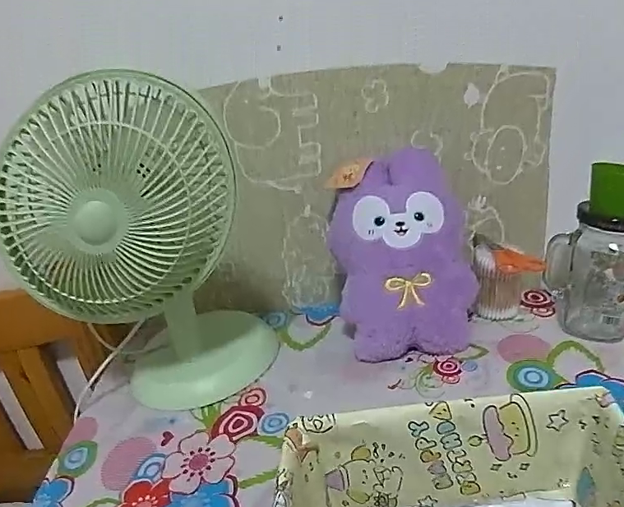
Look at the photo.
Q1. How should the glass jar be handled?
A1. Grip it firmly but gently and keep it upright, since glass can break.

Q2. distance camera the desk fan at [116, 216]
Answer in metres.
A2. 0.366 m

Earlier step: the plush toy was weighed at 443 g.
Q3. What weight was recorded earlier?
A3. The recorded weight was 443 g.

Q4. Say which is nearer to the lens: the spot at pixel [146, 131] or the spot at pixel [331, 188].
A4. the spot at pixel [146, 131]

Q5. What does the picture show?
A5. A green fan, a purple plush toy, a glass jar, a container of cotton swabs and a yellow patterned bin are on a table with a colourful floral cover.

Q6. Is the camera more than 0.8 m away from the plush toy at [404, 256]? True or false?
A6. false

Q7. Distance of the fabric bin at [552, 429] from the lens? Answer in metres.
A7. 0.263 m

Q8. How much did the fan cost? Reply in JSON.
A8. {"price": null, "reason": "The photo can't show what the fan cost."}

